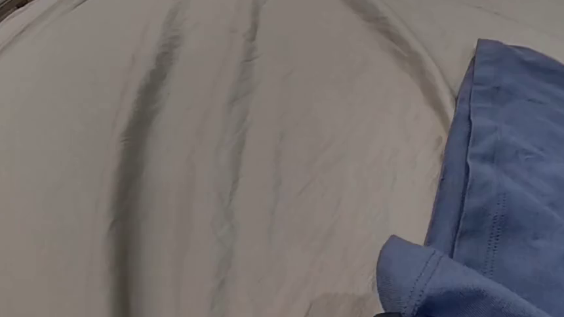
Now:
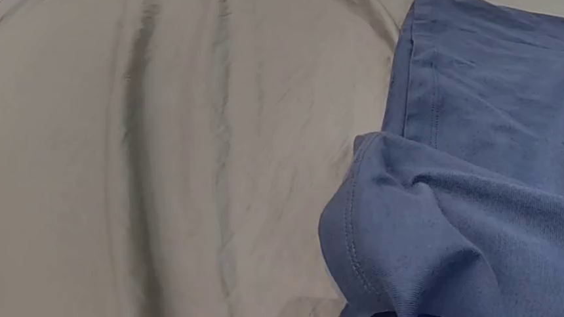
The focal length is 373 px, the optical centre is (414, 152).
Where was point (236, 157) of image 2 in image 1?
[240, 273]
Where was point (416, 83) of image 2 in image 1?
[475, 187]
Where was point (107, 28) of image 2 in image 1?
[121, 61]
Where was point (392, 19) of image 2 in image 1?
[446, 82]
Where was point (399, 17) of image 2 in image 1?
[455, 79]
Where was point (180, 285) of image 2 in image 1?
out of view
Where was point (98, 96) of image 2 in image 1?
[96, 154]
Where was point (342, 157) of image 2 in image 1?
[371, 289]
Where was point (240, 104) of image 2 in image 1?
[252, 194]
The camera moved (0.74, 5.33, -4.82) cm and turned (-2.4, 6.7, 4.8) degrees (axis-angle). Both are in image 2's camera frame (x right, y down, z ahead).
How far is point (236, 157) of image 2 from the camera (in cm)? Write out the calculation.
In image 1: (240, 273)
Lens distortion: too large to triangulate
Estimated depth: about 19.4 cm
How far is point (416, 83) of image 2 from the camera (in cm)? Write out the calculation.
In image 1: (475, 187)
Lens distortion: small
With the camera's turn undone = (475, 187) rotated by (2.4, -6.7, -4.8) degrees = (433, 168)
Disparity in y = 168 - 83 = 85 px
Pixels from centre = 168 - 152 = 16 px
Depth = (focal length * move down - pixels from centre * move ahead) / disparity = (373 * 5.33 - 16 * (-4.82)) / 85 = (1988.09 - (-77.12)) / 85 = 2065.21 / 85 = 24.3 cm
